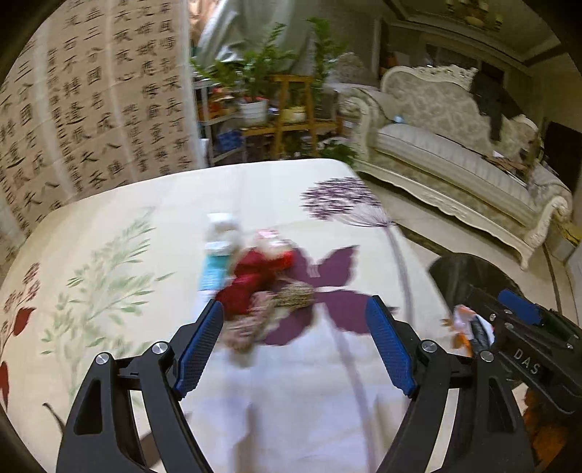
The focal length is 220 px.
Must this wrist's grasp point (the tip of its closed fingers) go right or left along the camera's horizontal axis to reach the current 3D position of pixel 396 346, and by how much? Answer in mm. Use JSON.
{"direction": "right", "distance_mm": 41}

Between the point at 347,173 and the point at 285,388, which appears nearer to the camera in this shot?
the point at 285,388

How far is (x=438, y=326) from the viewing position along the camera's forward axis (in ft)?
0.511

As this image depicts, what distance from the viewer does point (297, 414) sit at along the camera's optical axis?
0.383ft

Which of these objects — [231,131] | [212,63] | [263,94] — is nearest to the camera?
[212,63]

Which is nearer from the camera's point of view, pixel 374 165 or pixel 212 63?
pixel 212 63

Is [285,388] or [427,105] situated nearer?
[285,388]

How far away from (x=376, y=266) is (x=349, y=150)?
4.414 feet

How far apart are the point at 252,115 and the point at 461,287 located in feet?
3.667

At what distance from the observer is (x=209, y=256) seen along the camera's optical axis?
0.215 m

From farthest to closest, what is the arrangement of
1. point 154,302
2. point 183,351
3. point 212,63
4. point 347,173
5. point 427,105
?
point 427,105
point 212,63
point 347,173
point 154,302
point 183,351

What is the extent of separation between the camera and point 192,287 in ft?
0.622

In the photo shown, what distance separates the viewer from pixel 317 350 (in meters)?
0.151

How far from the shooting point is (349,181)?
330mm

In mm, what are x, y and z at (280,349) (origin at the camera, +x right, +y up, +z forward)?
(-10, -77, 152)

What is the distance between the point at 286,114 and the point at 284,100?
9.3 centimetres

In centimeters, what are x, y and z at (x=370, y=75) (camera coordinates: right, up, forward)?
(135.0, 299.0, 293.7)

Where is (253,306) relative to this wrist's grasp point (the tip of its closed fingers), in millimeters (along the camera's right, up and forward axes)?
(-30, -12, 32)

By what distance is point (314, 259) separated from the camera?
8.50 inches

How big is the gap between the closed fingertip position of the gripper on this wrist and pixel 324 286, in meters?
0.068

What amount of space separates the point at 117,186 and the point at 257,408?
3.127 feet

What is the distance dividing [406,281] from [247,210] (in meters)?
0.202

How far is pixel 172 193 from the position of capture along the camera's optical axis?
313 mm

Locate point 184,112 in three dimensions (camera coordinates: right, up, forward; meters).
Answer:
(-0.474, 0.575, 0.760)

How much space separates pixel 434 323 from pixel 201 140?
1095 mm

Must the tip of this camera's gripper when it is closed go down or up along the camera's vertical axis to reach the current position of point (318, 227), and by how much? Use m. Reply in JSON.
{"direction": "up", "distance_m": 0.053}

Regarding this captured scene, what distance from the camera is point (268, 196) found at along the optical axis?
298mm
